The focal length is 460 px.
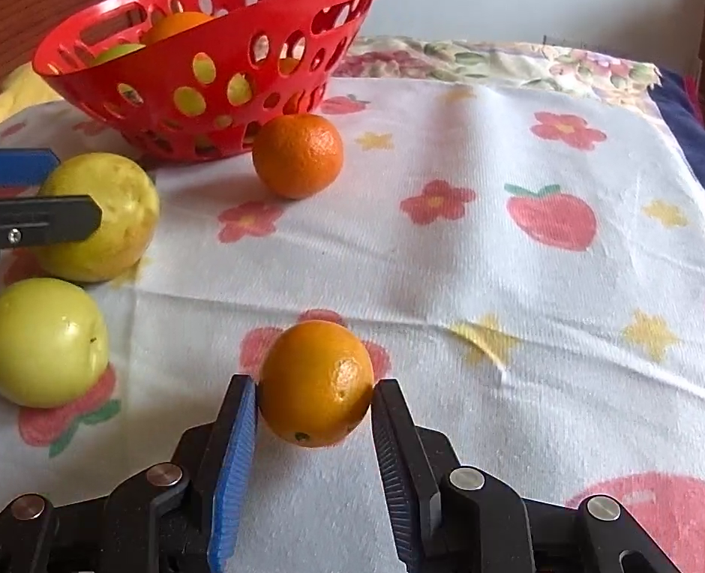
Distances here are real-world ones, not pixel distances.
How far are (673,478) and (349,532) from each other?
0.353 feet

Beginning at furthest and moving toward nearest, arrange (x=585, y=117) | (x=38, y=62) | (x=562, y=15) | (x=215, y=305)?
(x=562, y=15) → (x=585, y=117) → (x=38, y=62) → (x=215, y=305)

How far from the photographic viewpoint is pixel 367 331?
17.0 cm

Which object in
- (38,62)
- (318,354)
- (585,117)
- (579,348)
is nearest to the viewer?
(318,354)

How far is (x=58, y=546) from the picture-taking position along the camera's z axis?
0.194 feet

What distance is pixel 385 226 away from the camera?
21.3cm

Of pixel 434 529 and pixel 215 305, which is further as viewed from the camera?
pixel 215 305

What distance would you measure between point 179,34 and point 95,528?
0.605 feet

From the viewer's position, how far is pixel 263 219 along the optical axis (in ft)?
0.732

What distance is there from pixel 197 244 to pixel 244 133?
7.8 cm

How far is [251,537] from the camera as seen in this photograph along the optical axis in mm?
118

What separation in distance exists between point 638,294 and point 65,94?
303mm

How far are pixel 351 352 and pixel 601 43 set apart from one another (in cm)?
213.0

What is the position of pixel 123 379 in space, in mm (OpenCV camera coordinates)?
(-87, 36, 159)

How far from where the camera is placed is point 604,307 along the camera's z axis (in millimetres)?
169

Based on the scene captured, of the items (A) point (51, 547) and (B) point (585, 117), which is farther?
(B) point (585, 117)

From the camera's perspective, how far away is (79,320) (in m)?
0.142

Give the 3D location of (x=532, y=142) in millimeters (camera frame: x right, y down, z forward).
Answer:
(112, -86, 259)

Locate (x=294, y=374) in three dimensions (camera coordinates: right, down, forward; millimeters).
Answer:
(-14, 22, 114)

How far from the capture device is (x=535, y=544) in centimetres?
6.7

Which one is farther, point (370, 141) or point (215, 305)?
point (370, 141)

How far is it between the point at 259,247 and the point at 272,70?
3.50 inches

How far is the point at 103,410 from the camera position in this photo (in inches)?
5.85
